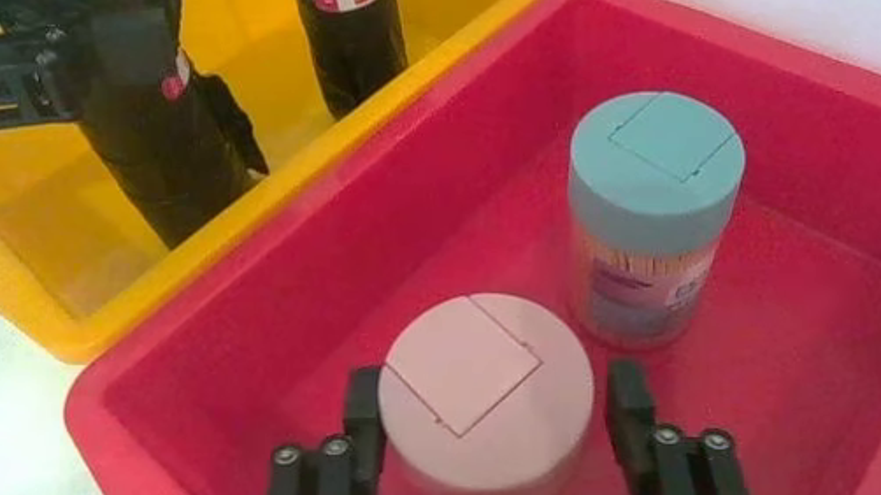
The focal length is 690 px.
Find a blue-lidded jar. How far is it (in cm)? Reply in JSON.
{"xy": [655, 172], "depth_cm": 19.2}
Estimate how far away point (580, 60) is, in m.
0.291
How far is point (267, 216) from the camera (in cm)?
21.2
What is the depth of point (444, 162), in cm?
25.5
